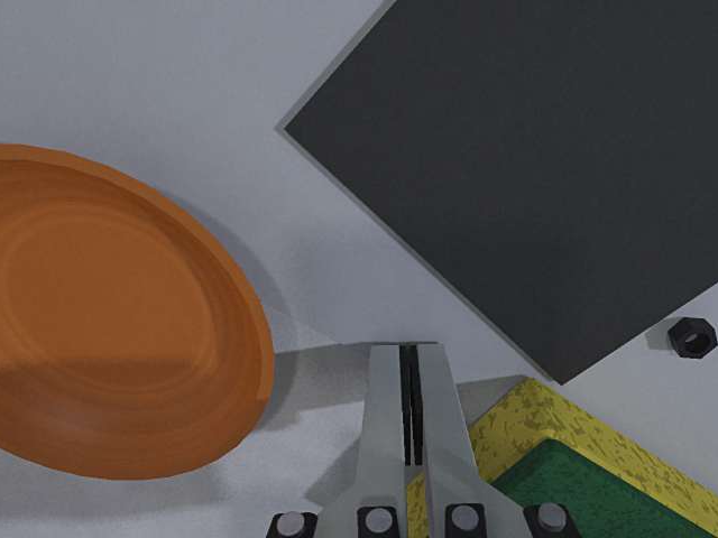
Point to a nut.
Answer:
(696, 344)

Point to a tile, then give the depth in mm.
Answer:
[598, 148], 104 mm

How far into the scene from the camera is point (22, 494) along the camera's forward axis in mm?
178

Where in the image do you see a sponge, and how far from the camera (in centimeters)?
(583, 473), 11.2 centimeters

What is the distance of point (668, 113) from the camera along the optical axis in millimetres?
99

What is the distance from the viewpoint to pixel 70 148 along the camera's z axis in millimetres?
118

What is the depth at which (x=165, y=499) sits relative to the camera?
0.174 m

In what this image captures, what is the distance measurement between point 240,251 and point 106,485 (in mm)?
106

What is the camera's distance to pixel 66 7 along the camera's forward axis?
0.341 ft

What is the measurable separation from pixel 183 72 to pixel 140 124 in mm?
16

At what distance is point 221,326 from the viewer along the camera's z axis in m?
0.132

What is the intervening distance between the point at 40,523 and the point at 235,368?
0.116 metres

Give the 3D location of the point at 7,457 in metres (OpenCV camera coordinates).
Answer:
(-0.114, 0.062, 0.170)

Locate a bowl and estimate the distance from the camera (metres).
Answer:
(84, 316), 0.135 metres

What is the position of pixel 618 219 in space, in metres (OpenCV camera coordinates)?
(0.061, -0.012, 0.110)

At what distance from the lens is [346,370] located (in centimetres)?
14.2

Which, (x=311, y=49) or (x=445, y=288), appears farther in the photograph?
(x=445, y=288)

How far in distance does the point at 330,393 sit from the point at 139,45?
100mm

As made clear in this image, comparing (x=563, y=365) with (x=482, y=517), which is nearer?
(x=482, y=517)

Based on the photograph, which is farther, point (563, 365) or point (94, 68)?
point (563, 365)

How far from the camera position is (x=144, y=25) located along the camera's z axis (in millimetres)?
104
